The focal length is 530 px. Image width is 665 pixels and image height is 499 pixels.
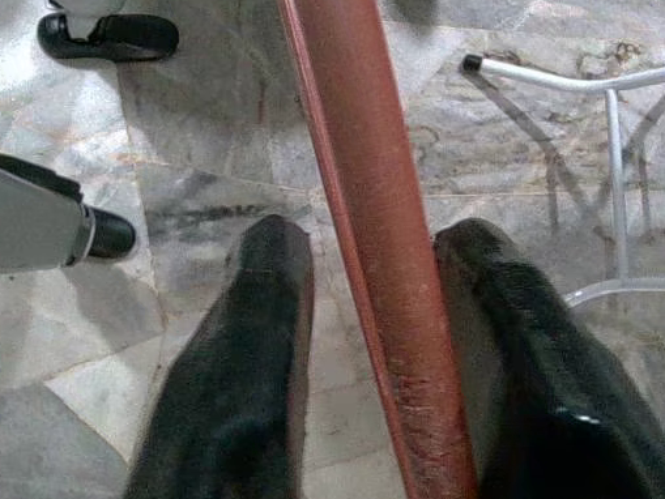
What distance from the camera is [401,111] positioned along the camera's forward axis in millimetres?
81

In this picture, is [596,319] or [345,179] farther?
[596,319]

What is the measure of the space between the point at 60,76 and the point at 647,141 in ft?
3.47

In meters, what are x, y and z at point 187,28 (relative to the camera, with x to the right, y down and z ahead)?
(-0.223, -0.341, 0.801)

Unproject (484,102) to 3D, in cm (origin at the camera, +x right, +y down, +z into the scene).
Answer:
(27.3, -26.6, 94.4)

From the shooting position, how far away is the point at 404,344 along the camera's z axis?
0.08 m

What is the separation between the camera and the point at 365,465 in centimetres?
88.3

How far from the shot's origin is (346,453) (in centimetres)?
87.2

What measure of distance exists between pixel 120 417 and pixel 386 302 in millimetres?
783

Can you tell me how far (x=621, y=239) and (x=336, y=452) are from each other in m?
0.58

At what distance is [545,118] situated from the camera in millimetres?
980

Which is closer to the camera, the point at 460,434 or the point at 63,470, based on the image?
the point at 460,434

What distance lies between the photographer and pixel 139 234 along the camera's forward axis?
30.45 inches

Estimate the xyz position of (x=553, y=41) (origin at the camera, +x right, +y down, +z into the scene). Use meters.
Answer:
(0.420, -0.396, 0.986)

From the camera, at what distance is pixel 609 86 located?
855mm

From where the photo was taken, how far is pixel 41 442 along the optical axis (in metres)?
0.74

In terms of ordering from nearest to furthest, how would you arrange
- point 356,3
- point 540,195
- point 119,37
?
point 356,3, point 119,37, point 540,195

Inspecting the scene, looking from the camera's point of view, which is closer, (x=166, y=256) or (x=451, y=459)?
(x=451, y=459)

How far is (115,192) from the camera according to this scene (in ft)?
2.53

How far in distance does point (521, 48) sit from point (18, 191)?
887 millimetres

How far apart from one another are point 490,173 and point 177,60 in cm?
56.3

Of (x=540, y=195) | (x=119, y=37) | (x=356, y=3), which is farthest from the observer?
(x=540, y=195)
